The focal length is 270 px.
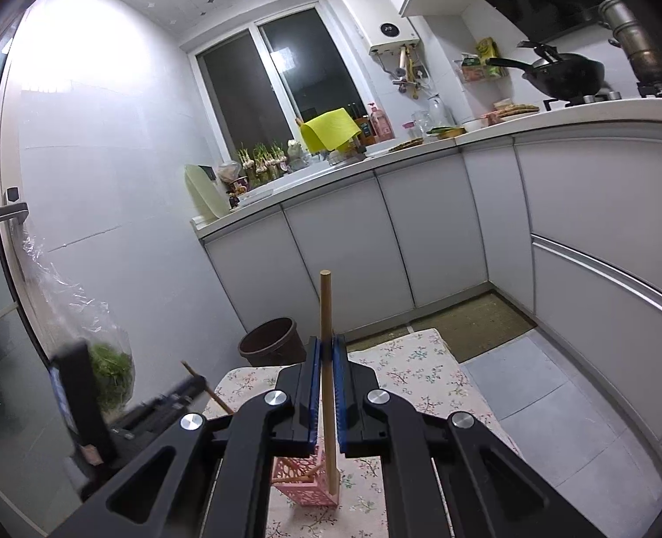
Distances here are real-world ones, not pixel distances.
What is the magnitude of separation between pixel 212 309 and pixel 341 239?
60.8 cm

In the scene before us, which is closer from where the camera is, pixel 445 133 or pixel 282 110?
pixel 445 133

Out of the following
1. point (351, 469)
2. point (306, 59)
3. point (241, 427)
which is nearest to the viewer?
point (241, 427)

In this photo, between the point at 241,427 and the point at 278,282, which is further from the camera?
the point at 278,282

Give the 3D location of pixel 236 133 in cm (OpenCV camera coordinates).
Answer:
(-63.8, -92.5, 159.2)

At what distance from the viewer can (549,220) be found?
59.1cm

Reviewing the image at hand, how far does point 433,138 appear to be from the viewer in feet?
3.871

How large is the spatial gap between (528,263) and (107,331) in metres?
1.133

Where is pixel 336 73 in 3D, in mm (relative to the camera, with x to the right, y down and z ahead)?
(41, -1320, 1470)

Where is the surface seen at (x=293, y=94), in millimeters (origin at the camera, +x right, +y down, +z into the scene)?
(-248, -1171, 1522)

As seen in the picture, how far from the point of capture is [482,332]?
3.215ft

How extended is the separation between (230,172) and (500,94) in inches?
65.69

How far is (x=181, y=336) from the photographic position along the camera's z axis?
787 millimetres

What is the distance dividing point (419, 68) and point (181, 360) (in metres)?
1.944

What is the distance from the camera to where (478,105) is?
1.094 m

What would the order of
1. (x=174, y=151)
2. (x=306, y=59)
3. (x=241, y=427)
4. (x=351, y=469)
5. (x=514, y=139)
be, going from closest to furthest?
(x=241, y=427), (x=351, y=469), (x=514, y=139), (x=174, y=151), (x=306, y=59)

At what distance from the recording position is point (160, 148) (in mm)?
933

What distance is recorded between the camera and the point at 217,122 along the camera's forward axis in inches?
60.99

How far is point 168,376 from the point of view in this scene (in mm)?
650

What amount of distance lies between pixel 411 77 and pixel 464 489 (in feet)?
5.923

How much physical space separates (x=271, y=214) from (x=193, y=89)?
130.8 cm

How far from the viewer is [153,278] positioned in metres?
0.734

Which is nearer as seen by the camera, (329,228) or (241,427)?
(241,427)
